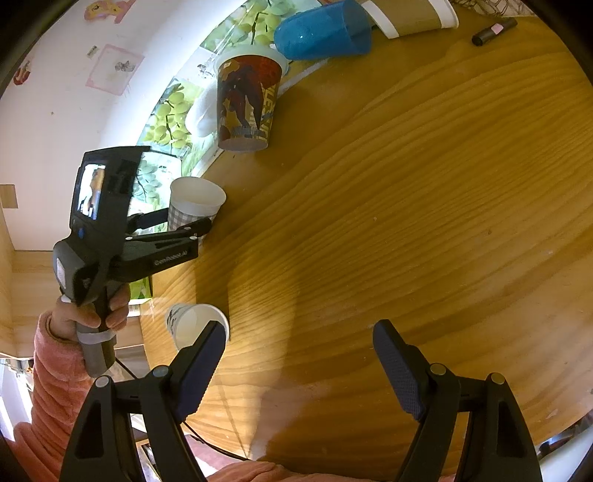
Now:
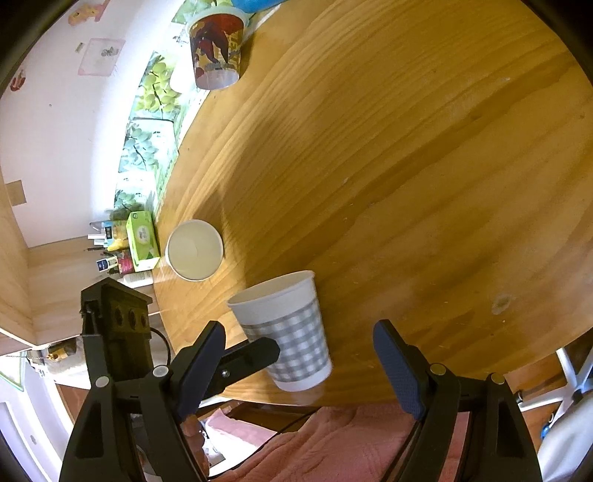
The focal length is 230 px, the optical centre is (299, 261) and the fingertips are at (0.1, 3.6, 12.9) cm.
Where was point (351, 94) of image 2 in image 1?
[398, 232]
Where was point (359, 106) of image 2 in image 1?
[403, 251]
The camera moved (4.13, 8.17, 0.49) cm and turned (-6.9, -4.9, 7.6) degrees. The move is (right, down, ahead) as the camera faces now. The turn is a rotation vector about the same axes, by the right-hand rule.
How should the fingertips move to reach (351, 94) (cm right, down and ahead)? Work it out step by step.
Same point in image 1: (398, 232)
Lens distortion: too large to triangulate
Depth by eye ≈ 14.2 cm
Right of the camera ≈ 4.0 cm
Down from the camera ≈ -13.1 cm
Offset = (right, down, depth) - fingertips = (4.0, -13.1, 14.2) - (0.1, 3.6, 12.9) = (3.9, -16.7, 1.3) cm
Would closing now pinch that exact spot? no
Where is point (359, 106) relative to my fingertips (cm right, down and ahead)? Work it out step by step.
Same point in image 1: (403, 251)
Lens distortion: too large to triangulate
Depth by eye ≈ 14.1 cm
Right of the camera ≈ 4.5 cm
Down from the camera ≈ -11.7 cm
Offset = (right, down, depth) - fingertips = (4.5, -11.7, 14.1) - (0.1, 3.6, 12.9) = (4.4, -15.3, 1.2) cm
Would closing now pinch that exact spot? no
